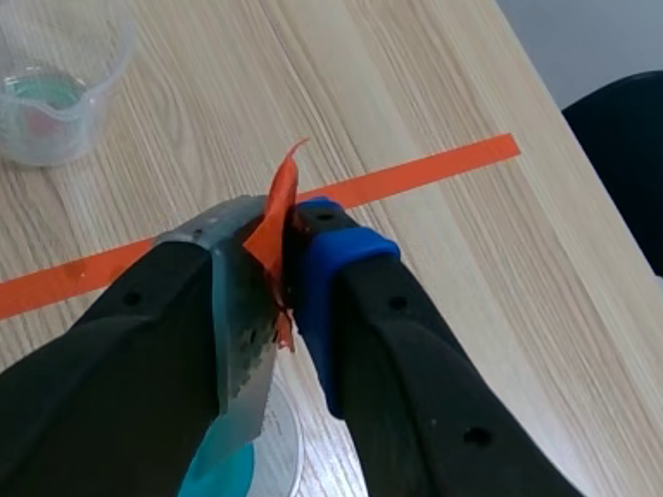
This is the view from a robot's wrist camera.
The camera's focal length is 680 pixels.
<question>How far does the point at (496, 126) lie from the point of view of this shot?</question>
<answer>0.535 m.</answer>
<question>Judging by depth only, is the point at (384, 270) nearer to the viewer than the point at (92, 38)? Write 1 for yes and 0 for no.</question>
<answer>1</answer>
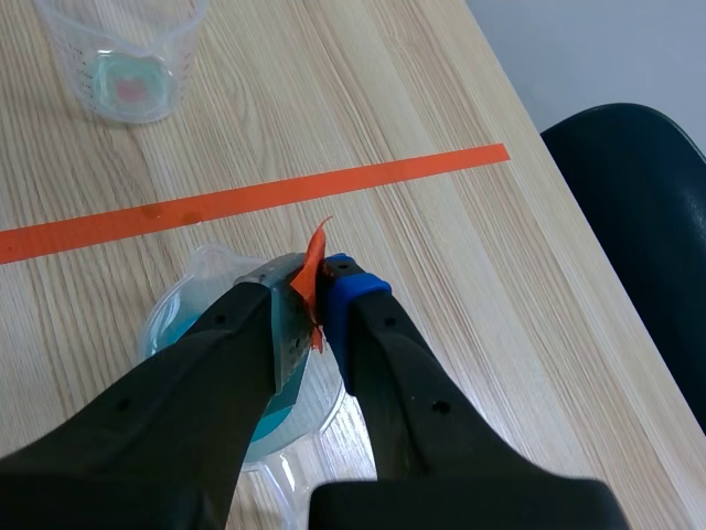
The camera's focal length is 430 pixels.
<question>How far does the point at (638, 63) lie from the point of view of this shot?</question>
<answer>0.882 m.</answer>
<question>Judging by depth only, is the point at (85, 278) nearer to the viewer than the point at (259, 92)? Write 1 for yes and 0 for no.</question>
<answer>1</answer>
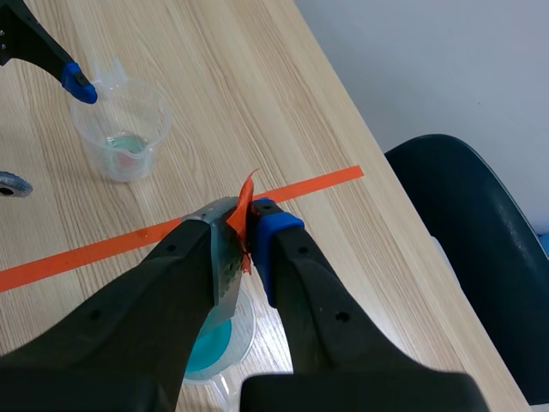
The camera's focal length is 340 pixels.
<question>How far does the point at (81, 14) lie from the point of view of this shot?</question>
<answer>0.468 m.</answer>
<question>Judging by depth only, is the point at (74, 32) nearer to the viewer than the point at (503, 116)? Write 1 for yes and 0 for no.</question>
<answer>1</answer>
